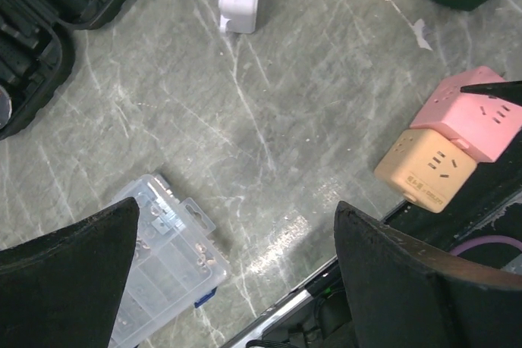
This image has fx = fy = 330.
Prompt: Can you tell how far the pink plastic cube adapter at (x=479, y=120) is from the camera, in m? No need to be exact.
Response: approx. 0.27m

Prompt: Do you know how wide the tan plastic cube adapter at (x=426, y=167) is, in m? No need to be exact.
Response: approx. 0.07m

Prompt: What's the distance from my viewpoint to the black plastic tool case at (x=43, y=10), in m? No need to be exact.
Response: approx. 0.31m

Prompt: Estimate the camera's range to the tan plastic cube adapter at (x=426, y=167). (in m) No need to be exact.
Response: approx. 0.28m

